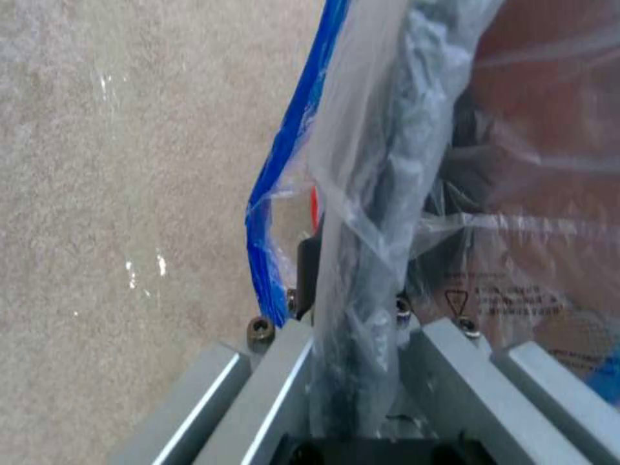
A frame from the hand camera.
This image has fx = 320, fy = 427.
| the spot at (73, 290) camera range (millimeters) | 344 |
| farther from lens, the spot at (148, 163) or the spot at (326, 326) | spot at (148, 163) |
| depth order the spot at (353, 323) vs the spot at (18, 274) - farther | spot at (18, 274) |
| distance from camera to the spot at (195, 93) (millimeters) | 351 |
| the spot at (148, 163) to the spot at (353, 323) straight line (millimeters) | 339 |
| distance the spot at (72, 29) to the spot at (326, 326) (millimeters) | 394 |
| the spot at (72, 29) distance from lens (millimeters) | 328 |
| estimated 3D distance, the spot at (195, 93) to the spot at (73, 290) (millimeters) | 211 |
